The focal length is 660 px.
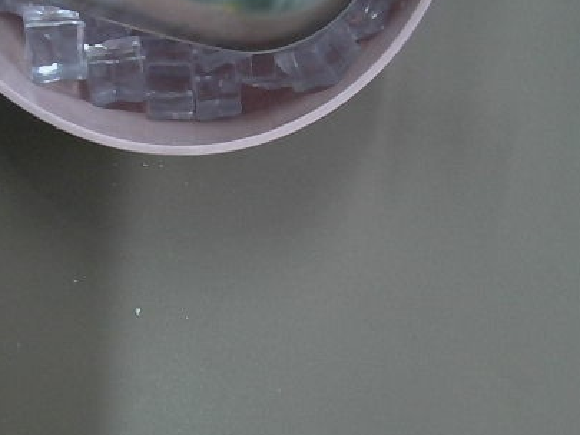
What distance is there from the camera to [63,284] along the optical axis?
329 millimetres

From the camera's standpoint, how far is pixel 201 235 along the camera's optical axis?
33.4 centimetres

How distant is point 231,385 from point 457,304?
0.125 meters

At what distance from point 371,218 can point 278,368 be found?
0.301 ft

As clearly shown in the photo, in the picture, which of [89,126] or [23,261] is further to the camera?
[23,261]

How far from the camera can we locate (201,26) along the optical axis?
24.2 cm

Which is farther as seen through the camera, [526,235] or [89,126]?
[526,235]

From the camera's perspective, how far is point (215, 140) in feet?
0.796

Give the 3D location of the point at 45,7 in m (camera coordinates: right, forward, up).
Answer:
(-0.096, 0.256, 0.082)

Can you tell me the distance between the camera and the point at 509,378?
0.356 meters

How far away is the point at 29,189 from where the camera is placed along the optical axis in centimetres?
32.4

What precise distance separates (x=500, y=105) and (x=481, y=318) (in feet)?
0.362

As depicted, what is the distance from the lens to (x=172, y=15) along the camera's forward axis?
24.1 centimetres

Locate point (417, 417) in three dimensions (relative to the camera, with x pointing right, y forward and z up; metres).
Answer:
(0.067, 0.353, -0.106)

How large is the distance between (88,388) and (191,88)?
165 millimetres

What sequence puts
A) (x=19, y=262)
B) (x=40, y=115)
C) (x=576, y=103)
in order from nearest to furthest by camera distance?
(x=40, y=115) < (x=19, y=262) < (x=576, y=103)

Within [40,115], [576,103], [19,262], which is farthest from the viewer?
[576,103]

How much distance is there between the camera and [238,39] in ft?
0.801

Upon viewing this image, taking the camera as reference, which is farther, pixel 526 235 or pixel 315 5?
pixel 526 235

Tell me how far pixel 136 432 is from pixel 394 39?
0.762 ft

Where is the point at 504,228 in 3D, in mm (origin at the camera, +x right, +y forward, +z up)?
(111, 350, -6)

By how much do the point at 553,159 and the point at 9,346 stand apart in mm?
295

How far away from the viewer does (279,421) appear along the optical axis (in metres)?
0.345
